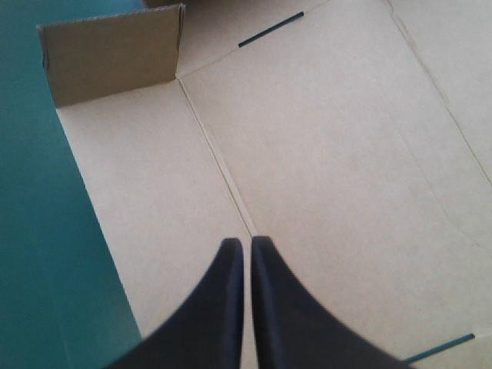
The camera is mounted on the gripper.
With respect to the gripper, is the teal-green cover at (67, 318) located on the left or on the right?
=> left
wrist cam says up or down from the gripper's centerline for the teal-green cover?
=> down
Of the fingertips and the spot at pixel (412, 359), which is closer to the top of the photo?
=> the fingertips
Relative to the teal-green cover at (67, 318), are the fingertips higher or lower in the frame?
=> higher
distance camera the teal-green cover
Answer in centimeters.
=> 32.3
